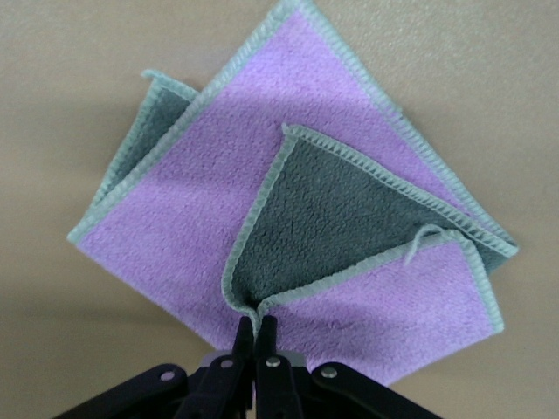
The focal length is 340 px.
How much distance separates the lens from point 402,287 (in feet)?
0.490

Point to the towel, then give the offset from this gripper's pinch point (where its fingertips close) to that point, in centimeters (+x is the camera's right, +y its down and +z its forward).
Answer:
[192, 218], offset (-3.0, -5.6, -1.0)

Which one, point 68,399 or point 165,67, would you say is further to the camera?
point 68,399

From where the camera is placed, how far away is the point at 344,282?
152 millimetres

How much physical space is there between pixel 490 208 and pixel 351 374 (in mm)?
90

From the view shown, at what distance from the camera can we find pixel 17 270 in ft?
0.579

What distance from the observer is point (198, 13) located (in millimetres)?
127

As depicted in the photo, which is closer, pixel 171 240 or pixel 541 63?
pixel 541 63

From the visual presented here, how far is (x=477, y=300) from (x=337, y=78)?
0.370 feet

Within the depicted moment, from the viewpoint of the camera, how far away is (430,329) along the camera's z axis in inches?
6.09

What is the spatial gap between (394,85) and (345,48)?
0.023m

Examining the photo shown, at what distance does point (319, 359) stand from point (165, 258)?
88 millimetres

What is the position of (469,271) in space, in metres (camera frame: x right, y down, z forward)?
(0.081, 0.026, 0.144)

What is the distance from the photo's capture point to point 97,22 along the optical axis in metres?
0.131

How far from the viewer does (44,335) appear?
0.624ft

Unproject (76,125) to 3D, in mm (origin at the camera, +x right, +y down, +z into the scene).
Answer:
(-90, -37, 146)

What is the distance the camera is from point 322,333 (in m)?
0.158

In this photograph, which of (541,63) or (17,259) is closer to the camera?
(541,63)
